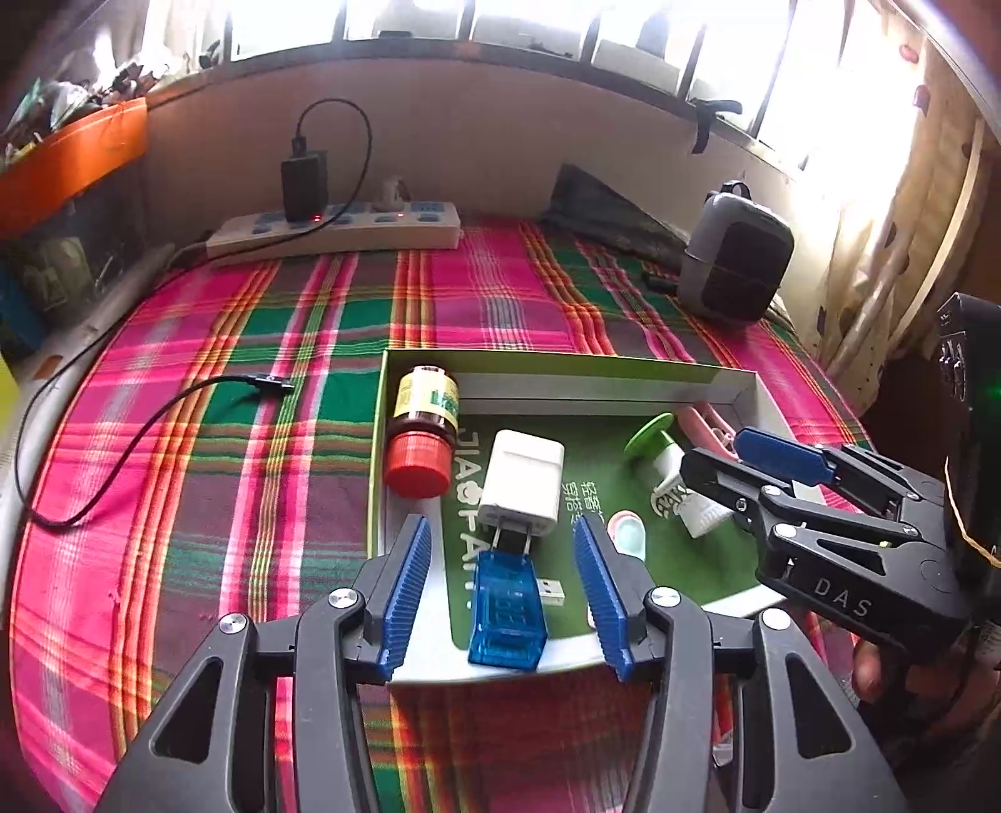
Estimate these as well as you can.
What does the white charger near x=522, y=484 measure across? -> 3.3 cm.
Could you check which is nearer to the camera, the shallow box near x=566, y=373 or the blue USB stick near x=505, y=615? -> The blue USB stick.
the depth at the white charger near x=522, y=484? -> 16.2 cm.
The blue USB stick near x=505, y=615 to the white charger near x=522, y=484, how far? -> 6.3 cm.
